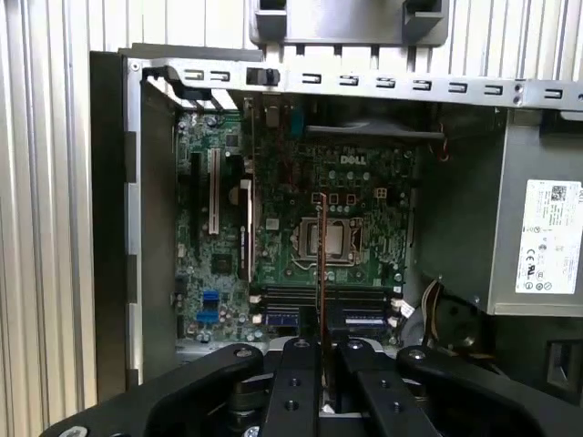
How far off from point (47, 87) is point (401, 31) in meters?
0.367

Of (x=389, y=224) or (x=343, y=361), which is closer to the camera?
(x=343, y=361)

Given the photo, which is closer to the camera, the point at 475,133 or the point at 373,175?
the point at 475,133

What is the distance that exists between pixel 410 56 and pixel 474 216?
0.198 meters

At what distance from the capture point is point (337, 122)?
234mm

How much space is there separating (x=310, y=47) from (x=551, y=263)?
0.952 feet

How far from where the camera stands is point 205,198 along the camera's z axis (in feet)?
1.211

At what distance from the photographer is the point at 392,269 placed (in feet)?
1.285

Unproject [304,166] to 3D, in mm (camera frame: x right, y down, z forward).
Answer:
(13, -59, 375)

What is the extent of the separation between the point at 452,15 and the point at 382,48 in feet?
0.265

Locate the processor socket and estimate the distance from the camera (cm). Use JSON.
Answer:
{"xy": [342, 238], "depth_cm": 38.1}

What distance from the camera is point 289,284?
15.31 inches

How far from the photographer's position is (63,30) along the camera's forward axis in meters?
0.360

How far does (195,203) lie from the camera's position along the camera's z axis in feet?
1.215

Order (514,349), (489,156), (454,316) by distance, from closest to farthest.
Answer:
(489,156)
(514,349)
(454,316)

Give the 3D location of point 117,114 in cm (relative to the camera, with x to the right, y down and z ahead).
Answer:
(-10.5, -6.5, 21.4)

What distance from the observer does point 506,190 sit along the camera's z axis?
0.786 ft

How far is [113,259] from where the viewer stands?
0.224m
